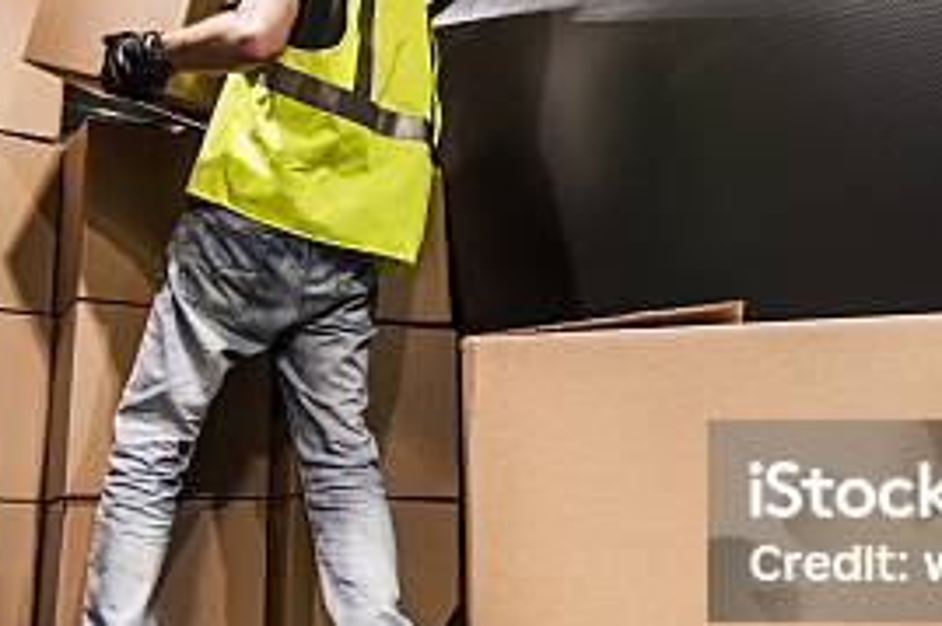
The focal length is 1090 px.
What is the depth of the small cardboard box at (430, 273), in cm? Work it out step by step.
Endpoints: (436, 179), (435, 325)
Actual size ≈ 34.4 cm
Size in pixels = √((436 - 435)² + (325 - 179)²) = 146 px
Depth = focal length × actual size / size in pixels = 1090 × 34.4 / 146 = 256.8 cm
